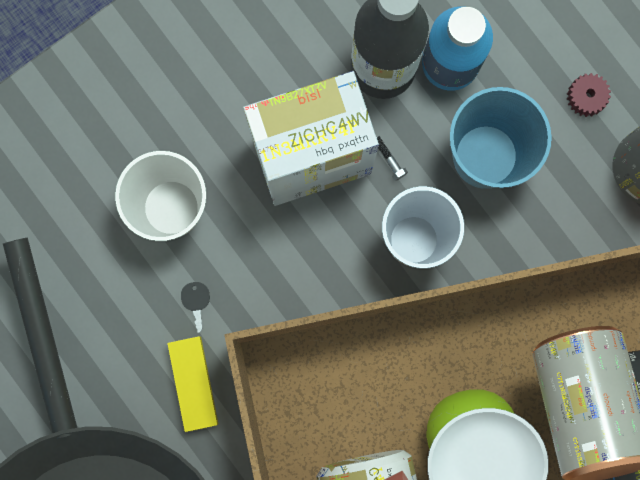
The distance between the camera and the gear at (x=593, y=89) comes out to 119.9 cm.
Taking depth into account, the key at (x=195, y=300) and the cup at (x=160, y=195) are 10.0 cm apart.
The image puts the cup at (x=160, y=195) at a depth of 120.4 cm.
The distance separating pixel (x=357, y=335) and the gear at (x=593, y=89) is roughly 30.4 cm.
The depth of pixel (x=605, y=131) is 121.4 cm.
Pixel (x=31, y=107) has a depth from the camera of 121.6 cm.
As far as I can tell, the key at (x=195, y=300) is 119.5 cm from the camera.
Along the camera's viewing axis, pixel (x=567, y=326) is 119.4 cm out.
